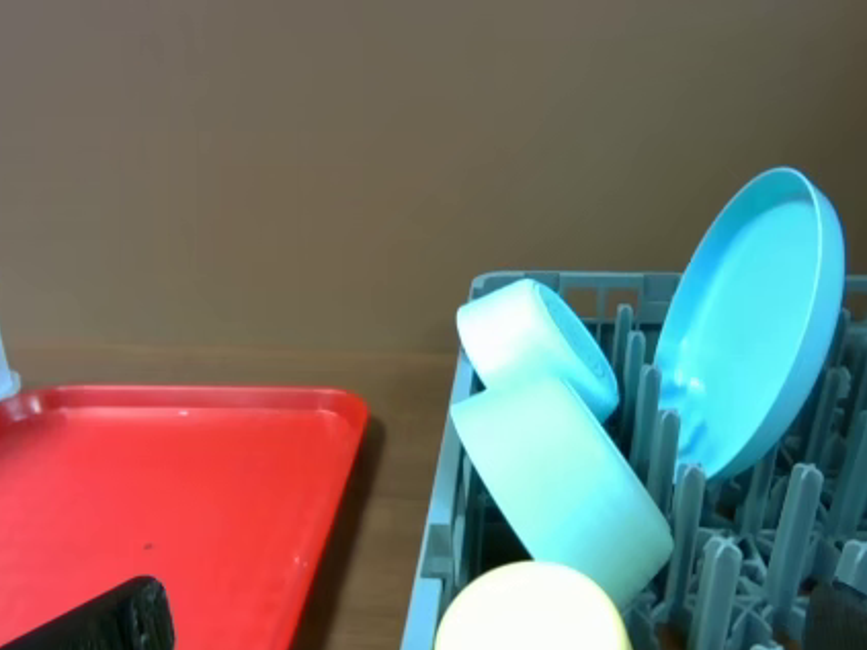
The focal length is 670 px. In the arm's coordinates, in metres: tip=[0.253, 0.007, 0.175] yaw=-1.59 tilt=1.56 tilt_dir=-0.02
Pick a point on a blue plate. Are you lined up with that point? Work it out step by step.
Blue plate: pixel (751, 316)
Where the gripper would land if it went straight down: below the picture
Error right in the picture ≈ 0.163 m
Error up in the picture ≈ 0.319 m
Picture right, in the arm's axes = (cos(yaw), sin(yaw)) = (cos(-1.59), sin(-1.59)) = (-0.019, -1.000)
Picture up, in the arm's axes = (-sin(yaw), cos(yaw)) = (1.000, -0.019)
Move = error right · picture right + error up · picture up = 0.163 · (-0.019, -1.000) + 0.319 · (1.000, -0.019) = (0.316, -0.169) m
New position = tip + move = (0.253, 0.007) + (0.316, -0.169) = (0.569, -0.162) m
Length of the move = √(0.316² + (-0.169)²) = 0.358 m
Lined up (within 0.02 m)? 0.358 ≥ 0.02, so no
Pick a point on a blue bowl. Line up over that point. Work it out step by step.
Blue bowl: pixel (535, 349)
Where the gripper would land if it went straight down: below the picture
Error right in the picture ≈ 0.024 m
Error up in the picture ≈ 0.258 m
Picture right, in the arm's axes = (cos(yaw), sin(yaw)) = (cos(-1.59), sin(-1.59)) = (-0.019, -1.000)
Picture up, in the arm's axes = (-sin(yaw), cos(yaw)) = (1.000, -0.019)
Move = error right · picture right + error up · picture up = 0.024 · (-0.019, -1.000) + 0.258 · (1.000, -0.019) = (0.258, -0.029) m
New position = tip + move = (0.253, 0.007) + (0.258, -0.029) = (0.511, -0.022) m
Length of the move = √(0.258² + (-0.029)²) = 0.260 m
Lined up to begin with (within 0.02 m)? 0.260 ≥ 0.02, so no
